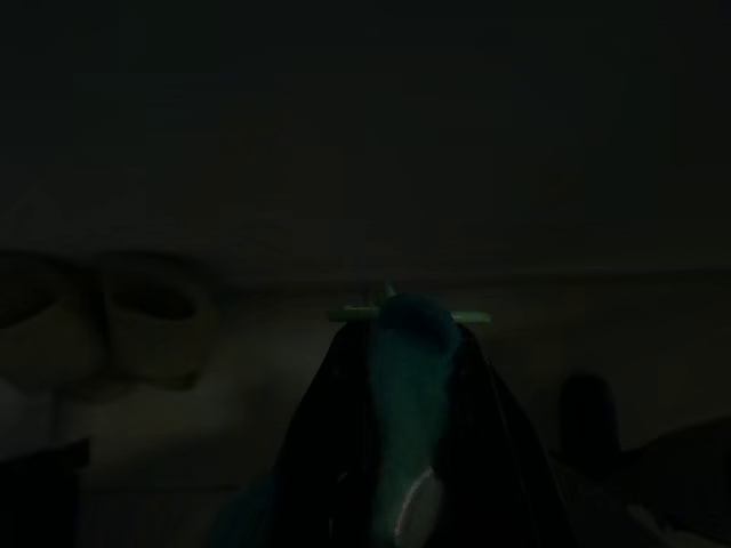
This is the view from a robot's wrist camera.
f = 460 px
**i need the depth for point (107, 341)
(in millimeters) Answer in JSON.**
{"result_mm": 529}

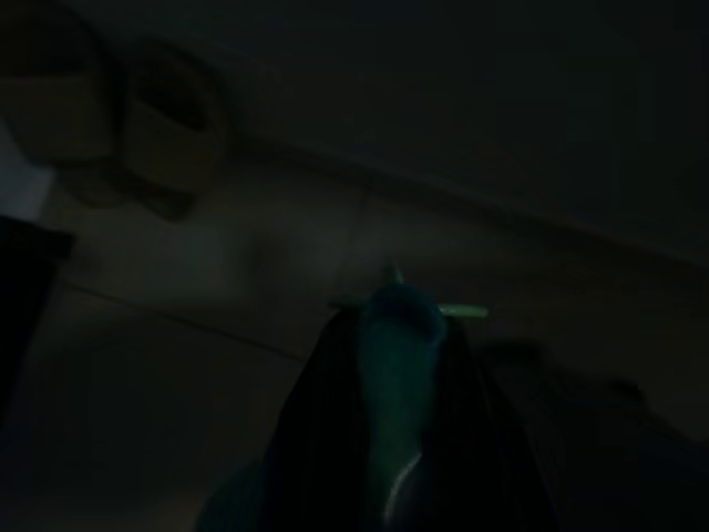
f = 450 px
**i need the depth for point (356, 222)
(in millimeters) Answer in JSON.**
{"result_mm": 649}

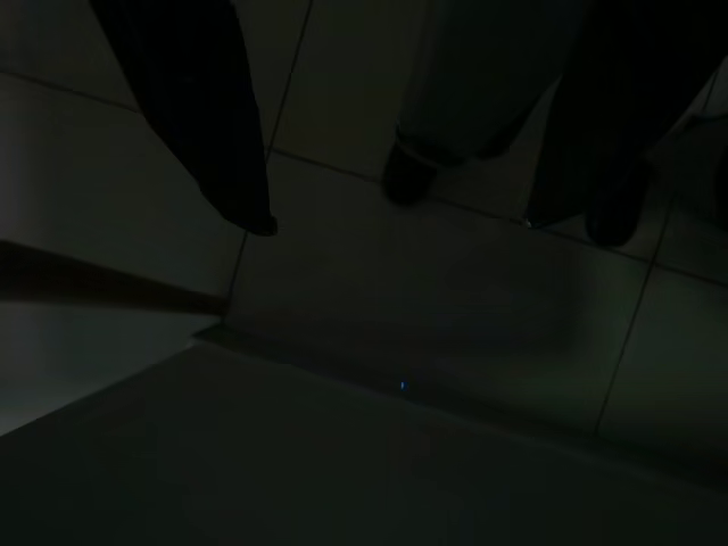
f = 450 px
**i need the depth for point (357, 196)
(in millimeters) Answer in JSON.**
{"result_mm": 632}

